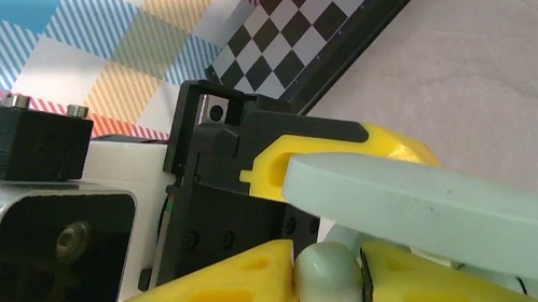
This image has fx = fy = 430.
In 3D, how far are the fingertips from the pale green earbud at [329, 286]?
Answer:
0.013 metres.
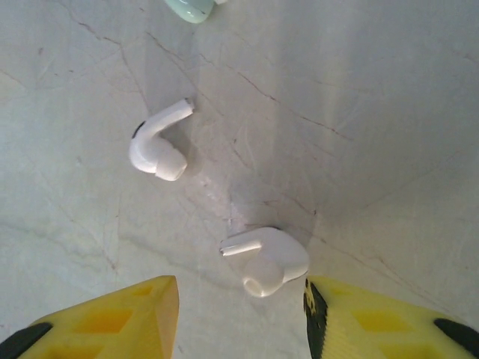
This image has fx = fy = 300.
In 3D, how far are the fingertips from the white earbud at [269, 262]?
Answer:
0.013 metres.
